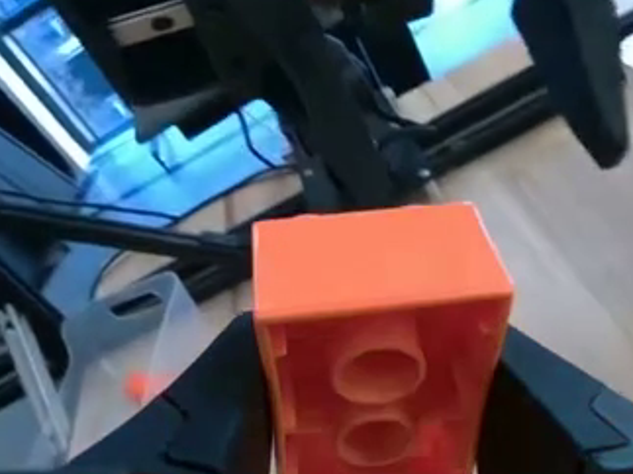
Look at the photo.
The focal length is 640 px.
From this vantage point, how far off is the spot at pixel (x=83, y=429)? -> approximately 59.8 cm
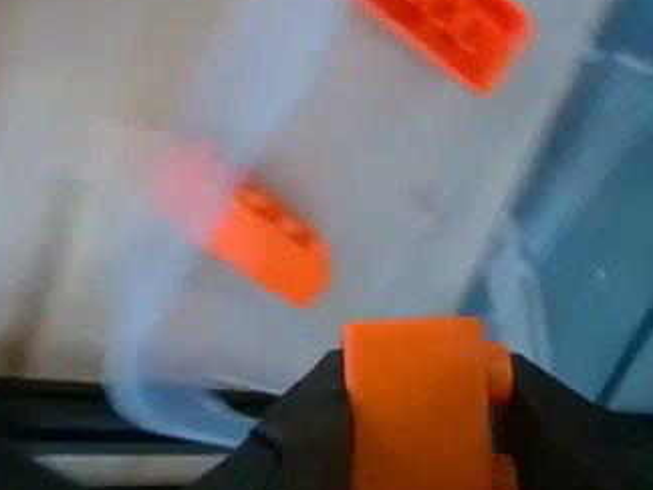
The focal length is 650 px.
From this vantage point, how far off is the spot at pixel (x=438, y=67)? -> approximately 25.7 cm
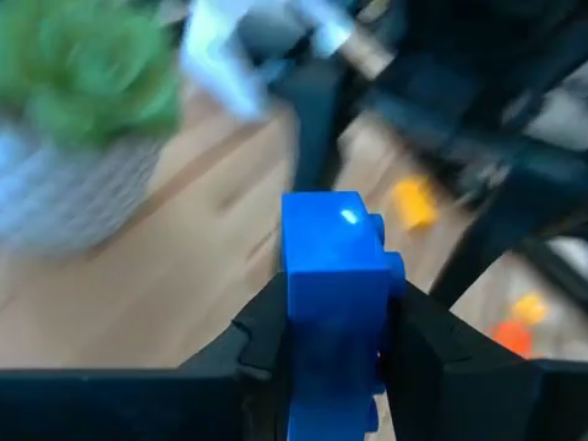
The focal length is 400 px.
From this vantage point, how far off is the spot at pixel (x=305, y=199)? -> approximately 10.2 cm
